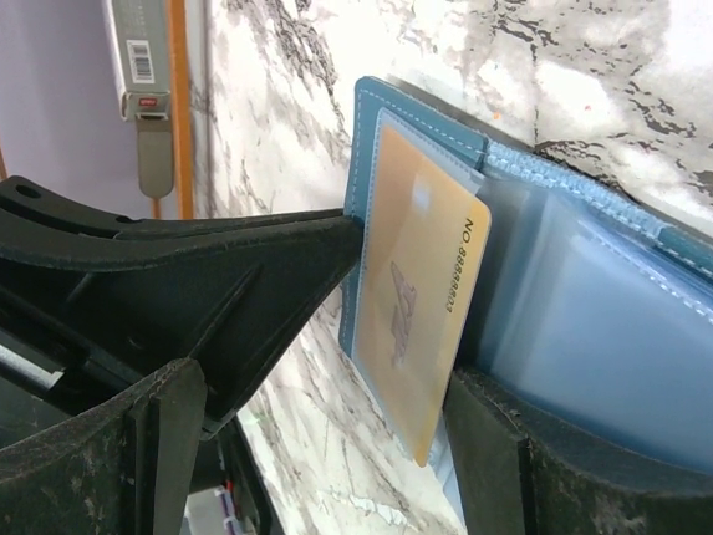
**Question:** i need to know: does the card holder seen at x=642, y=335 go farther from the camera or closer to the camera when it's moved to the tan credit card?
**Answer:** Farther.

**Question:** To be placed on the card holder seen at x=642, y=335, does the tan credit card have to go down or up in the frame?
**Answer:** Down.

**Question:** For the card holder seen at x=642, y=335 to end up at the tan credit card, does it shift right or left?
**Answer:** Left.

